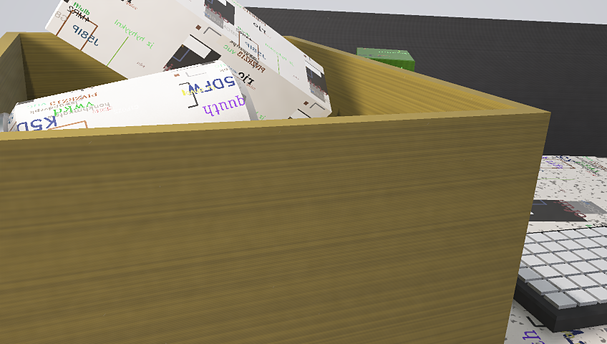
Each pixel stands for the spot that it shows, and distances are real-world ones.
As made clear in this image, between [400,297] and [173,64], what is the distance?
0.23 metres

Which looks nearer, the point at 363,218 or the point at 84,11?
the point at 363,218

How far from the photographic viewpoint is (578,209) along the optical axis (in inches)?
24.56

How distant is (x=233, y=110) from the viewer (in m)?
0.29

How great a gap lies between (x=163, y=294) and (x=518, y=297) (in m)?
0.30

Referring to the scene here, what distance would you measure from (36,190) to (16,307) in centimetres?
5.1

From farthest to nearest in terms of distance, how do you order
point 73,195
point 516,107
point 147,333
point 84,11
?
point 84,11 > point 516,107 > point 147,333 > point 73,195

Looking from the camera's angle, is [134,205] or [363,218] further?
[363,218]

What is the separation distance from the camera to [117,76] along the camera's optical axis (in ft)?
1.88

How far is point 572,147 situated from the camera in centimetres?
120.8

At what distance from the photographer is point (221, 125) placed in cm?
23.5

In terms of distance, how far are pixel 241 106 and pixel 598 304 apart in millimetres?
310

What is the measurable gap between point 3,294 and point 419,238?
0.20 meters

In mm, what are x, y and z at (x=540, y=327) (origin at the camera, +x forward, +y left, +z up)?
(398, -174, -114)

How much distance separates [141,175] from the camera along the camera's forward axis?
0.22m

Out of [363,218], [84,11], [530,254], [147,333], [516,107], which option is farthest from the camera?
[530,254]

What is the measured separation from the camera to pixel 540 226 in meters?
0.57

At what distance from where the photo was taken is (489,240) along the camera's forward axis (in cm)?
31.1

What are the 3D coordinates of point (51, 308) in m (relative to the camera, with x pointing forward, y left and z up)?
(0.226, 0.105, -0.057)

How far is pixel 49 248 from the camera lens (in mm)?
217

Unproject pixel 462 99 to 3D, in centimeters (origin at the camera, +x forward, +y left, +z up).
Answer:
(34.6, -10.2, 4.6)

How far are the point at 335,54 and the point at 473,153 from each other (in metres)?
0.26

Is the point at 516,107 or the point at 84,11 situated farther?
the point at 84,11
